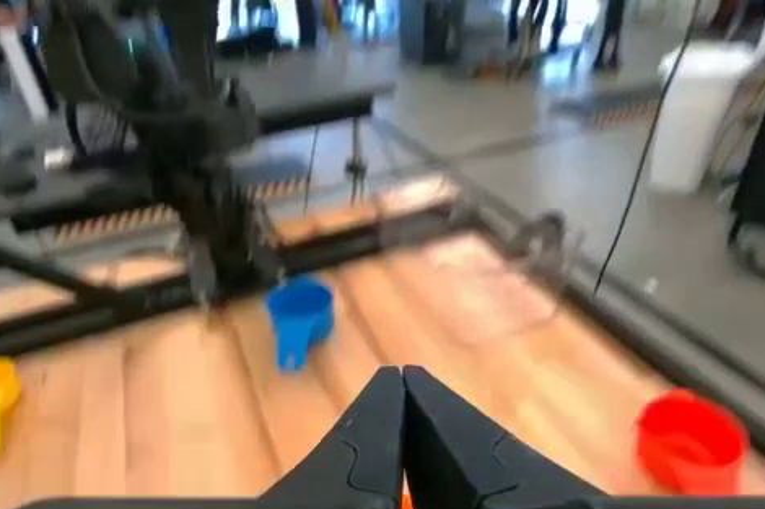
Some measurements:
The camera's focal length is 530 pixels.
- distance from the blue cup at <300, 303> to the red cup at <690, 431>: 42 cm.
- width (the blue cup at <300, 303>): 7 cm.
